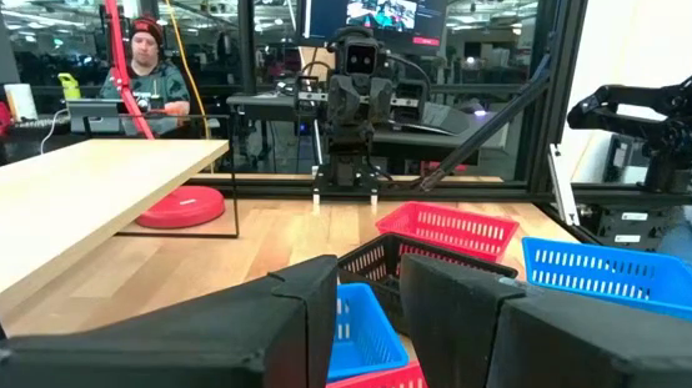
[request] Say the depth of the point at [234, 300].
(A) 102 mm (B) 60 mm
[reply] (B)
[request] Which is farther away in this picture, the point at [55, 296] or the point at [235, 312]?
(A) the point at [235, 312] (B) the point at [55, 296]
[reply] (B)
[request] Give me the direct distance from the point at [506, 86] to the point at [219, 207].
(A) 2392 mm (B) 4906 mm (C) 3425 mm
[reply] (C)
[request] With the point at [113, 308] as zero, what's the depth of the point at [219, 207]?
(A) 724 mm (B) 314 mm (C) 1100 mm (D) 476 mm
[reply] (B)
[request] Camera-to-point at [506, 86] range?
(A) 7571 mm (B) 3611 mm (C) 1722 mm (D) 821 mm
[reply] (B)
[request] Based on this photo, what's the distance between the point at [207, 72] and the point at [235, 312]?
(A) 3507 mm (B) 6636 mm
[reply] (A)
[request] what depth is the point at [207, 72] at
(A) 6911 mm (B) 3235 mm
[reply] (B)
